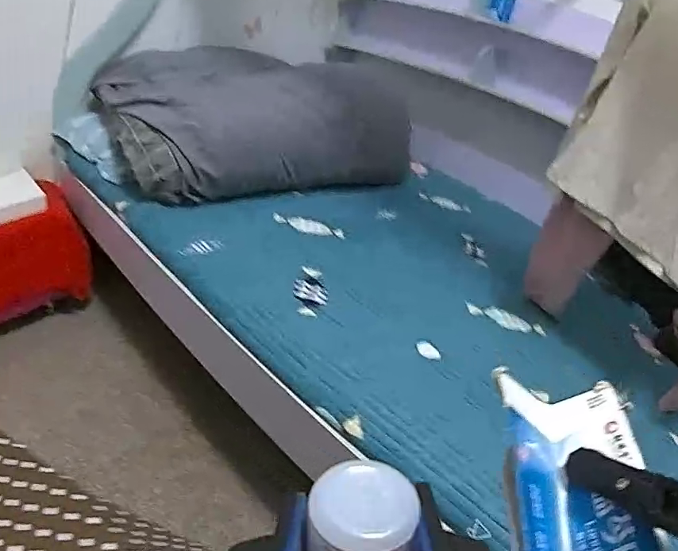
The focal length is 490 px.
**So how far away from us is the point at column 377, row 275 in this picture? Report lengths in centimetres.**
around 103.7 cm

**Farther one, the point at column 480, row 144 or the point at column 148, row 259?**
the point at column 480, row 144

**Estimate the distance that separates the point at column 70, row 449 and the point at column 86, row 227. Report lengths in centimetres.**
around 66.1 cm

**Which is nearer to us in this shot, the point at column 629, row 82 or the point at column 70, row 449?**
the point at column 629, row 82

